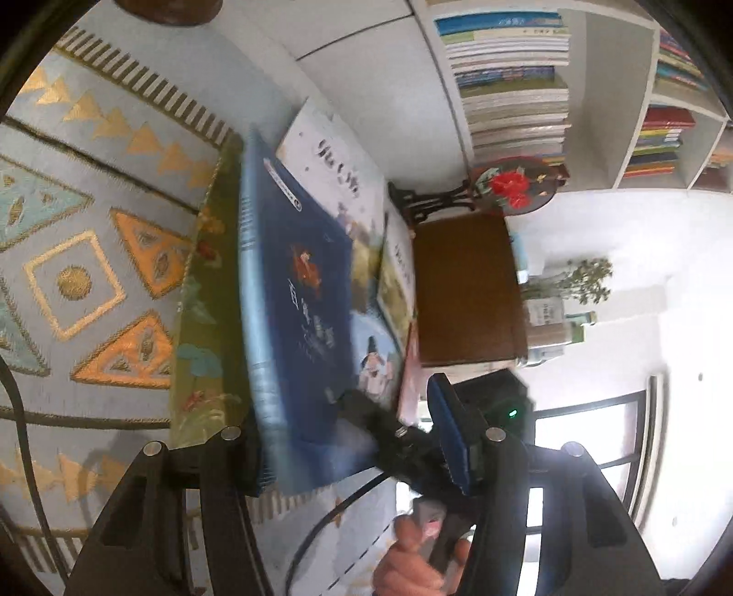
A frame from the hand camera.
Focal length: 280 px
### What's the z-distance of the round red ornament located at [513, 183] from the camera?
0.470 m.

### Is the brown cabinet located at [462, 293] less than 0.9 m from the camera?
Yes.

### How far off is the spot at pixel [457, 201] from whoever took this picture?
0.562 m.

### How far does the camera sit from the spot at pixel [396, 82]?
0.310 m.

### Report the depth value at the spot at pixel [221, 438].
0.070 m.

